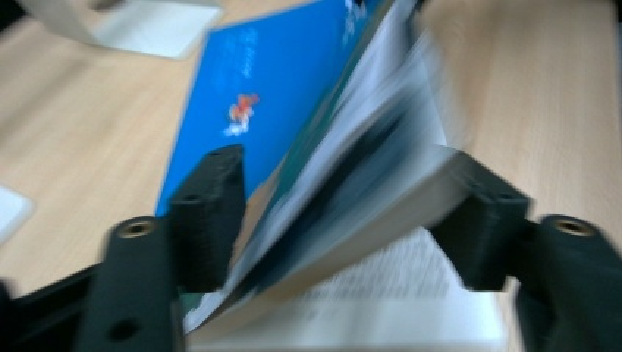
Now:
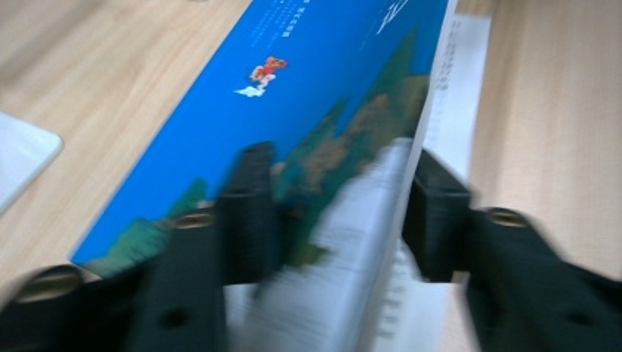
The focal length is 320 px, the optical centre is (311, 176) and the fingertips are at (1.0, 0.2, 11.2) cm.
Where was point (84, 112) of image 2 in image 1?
[55, 174]
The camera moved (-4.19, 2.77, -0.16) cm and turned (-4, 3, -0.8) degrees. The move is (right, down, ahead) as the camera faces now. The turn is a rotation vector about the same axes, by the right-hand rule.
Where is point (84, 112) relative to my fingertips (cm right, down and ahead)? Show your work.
Match in image 1: (55, 174)
Lens distortion: small
Corrected for the turn = (55, 174) rotated by (4, -3, 0.8) degrees = (26, 147)
Shift in x = 26 - 84 = -58 px
Pixels from centre = 26 - 311 = -285 px
Depth = (focal length × move right - pixels from centre × move ahead) / shift = (320 × (-4.19) - (-285) × (-0.16)) / (-58) = (-1340.8 - 45.6) / (-58) = -1386.4 / (-58) = 23.9 cm
Right of the camera ≈ -17.1 cm
Down from the camera ≈ -4.9 cm
From the fingertips = (right, down, depth) - fingertips = (-17.1, -4.9, 23.9) - (1.0, 0.2, 11.2) = (-18.1, -5.1, 12.7) cm
Between the fingers? no
